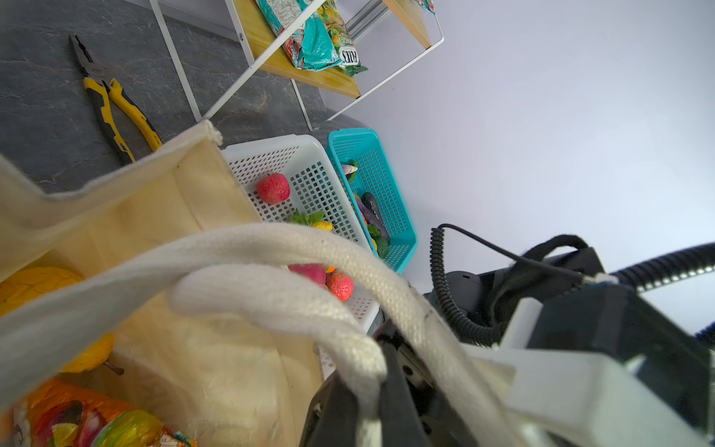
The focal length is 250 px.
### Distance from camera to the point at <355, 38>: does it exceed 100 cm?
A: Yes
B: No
B

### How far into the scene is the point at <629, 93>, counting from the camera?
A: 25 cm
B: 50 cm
B

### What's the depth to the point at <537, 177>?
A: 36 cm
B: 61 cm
B

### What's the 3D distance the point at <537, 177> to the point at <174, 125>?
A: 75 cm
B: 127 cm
A

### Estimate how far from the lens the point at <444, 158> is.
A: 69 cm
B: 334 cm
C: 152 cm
A

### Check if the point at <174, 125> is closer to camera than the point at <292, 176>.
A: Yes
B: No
A

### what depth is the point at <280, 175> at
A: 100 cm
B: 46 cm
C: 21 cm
B

